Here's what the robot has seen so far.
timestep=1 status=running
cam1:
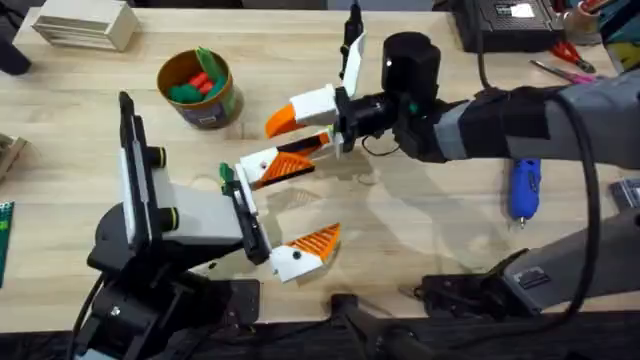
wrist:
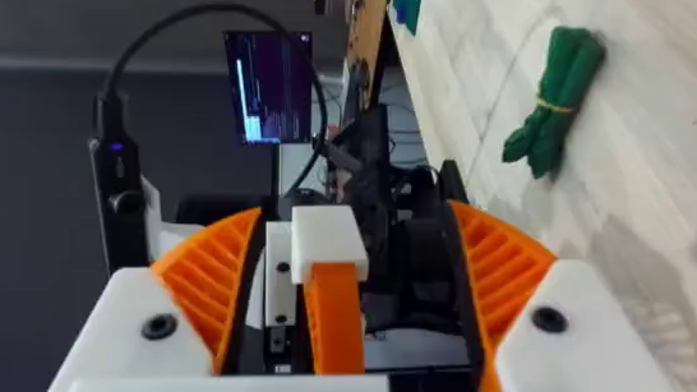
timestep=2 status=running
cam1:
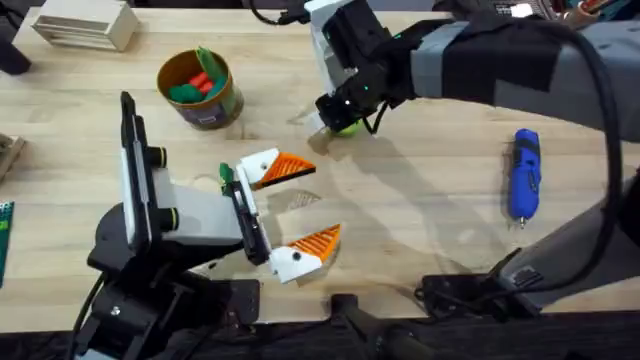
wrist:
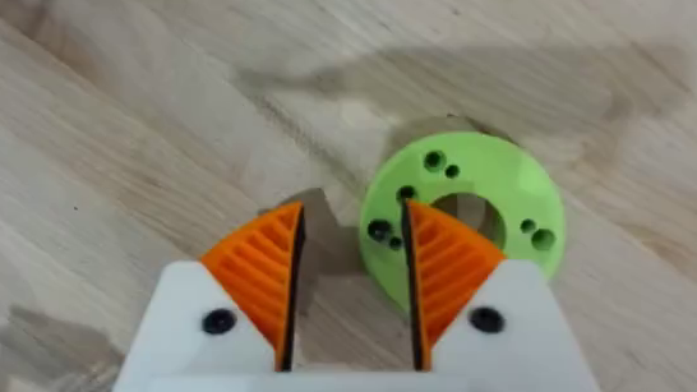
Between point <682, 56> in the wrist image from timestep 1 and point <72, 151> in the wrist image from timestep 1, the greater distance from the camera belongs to point <72, 151> in the wrist image from timestep 1.
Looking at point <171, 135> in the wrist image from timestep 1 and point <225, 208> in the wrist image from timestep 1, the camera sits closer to point <225, 208> in the wrist image from timestep 1.
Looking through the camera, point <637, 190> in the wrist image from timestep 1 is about 0.25 m away.
